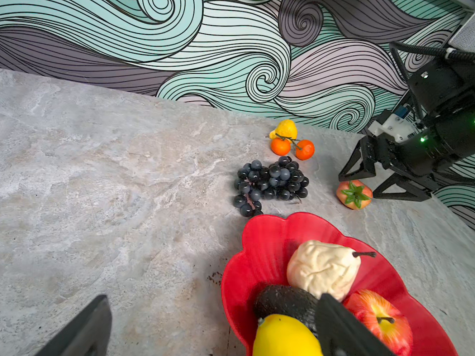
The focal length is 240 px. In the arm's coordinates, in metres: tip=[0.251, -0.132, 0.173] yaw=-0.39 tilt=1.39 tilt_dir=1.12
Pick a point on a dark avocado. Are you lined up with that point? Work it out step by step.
Dark avocado: at (290, 301)
Where the gripper would land, going straight down: below the picture
Offset right in the picture ≈ 0.119 m
Offset up in the picture ≈ 0.067 m
Picture right, in the arm's axes = (cos(yaw), sin(yaw)) = (cos(-0.39), sin(-0.39)) = (0.925, -0.380)
Picture up, in the arm's axes = (-sin(yaw), cos(yaw)) = (0.380, 0.925)
Move = offset right · picture right + offset up · picture up = 0.119 · (0.925, -0.380) + 0.067 · (0.380, 0.925) = (0.136, 0.017) m
Goal = tip + move = (0.251, -0.132) + (0.136, 0.017) = (0.387, -0.115) m
Distance to move = √(0.136² + 0.017²) = 0.137 m
Lined up (within 0.02 m)? 0.137 ≥ 0.02, so no
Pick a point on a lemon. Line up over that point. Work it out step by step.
Lemon: at (288, 352)
Where the gripper would land, going straight down: below the picture
Offset right in the picture ≈ 0.086 m
Offset up in the picture ≈ 0.016 m
Picture right, in the arm's axes = (cos(yaw), sin(yaw)) = (cos(-0.39), sin(-0.39)) = (0.925, -0.380)
Picture up, in the arm's axes = (-sin(yaw), cos(yaw)) = (0.380, 0.925)
Move = offset right · picture right + offset up · picture up = 0.086 · (0.925, -0.380) + 0.016 · (0.380, 0.925) = (0.086, -0.018) m
Goal = tip + move = (0.251, -0.132) + (0.086, -0.018) = (0.337, -0.150) m
Distance to move = √(0.086² + (-0.018)²) = 0.088 m
Lined up to begin with (within 0.02 m)? 0.088 ≥ 0.02, so no
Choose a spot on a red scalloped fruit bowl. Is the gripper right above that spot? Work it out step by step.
Red scalloped fruit bowl: at (274, 236)
Where the gripper would land, going straight down: below the picture
Offset right in the picture ≈ 0.127 m
Offset up in the picture ≈ 0.153 m
Picture right, in the arm's axes = (cos(yaw), sin(yaw)) = (cos(-0.39), sin(-0.39)) = (0.925, -0.380)
Picture up, in the arm's axes = (-sin(yaw), cos(yaw)) = (0.380, 0.925)
Move = offset right · picture right + offset up · picture up = 0.127 · (0.925, -0.380) + 0.153 · (0.380, 0.925) = (0.176, 0.093) m
Goal = tip + move = (0.251, -0.132) + (0.176, 0.093) = (0.427, -0.039) m
Distance to move = √(0.176² + 0.093²) = 0.199 m
Lined up (within 0.02 m)? 0.199 ≥ 0.02, so no
